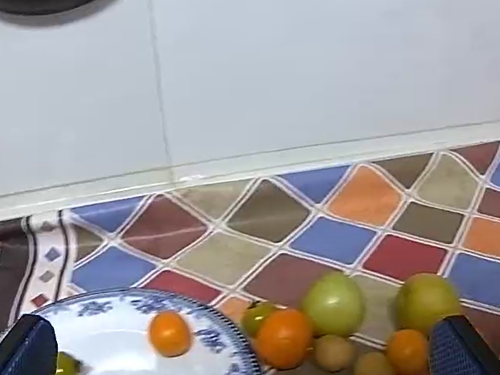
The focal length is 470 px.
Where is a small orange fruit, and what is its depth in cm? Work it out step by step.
Position in the image: (169, 329)
Edge pixels: (158, 312), (179, 355)
Apparent size = sqrt((179 - 158)**2 + (355 - 312)**2) = 48 px
Physical size ~ 3.5 cm
Distance from the camera = focal length * physical size / apparent size = 470 * 3.5 / 48 = 34.3 cm
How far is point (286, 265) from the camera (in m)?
0.432
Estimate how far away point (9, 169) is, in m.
0.456
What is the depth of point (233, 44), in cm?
45.7
